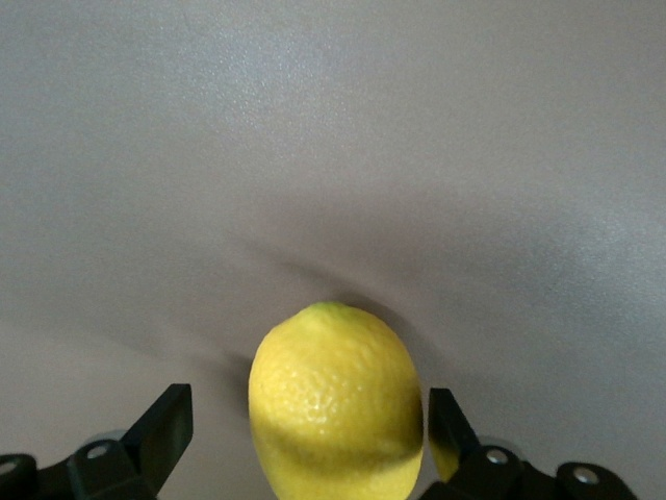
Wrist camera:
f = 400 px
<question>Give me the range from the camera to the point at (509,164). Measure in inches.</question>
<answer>6.0 inches</answer>
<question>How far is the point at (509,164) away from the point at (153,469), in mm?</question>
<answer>160 millimeters</answer>
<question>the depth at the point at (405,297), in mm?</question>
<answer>167 millimeters</answer>
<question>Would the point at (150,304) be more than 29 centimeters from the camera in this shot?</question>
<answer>No</answer>
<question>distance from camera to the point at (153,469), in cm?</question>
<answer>12.1 centimeters</answer>
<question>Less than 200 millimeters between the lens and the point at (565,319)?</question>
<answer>Yes</answer>
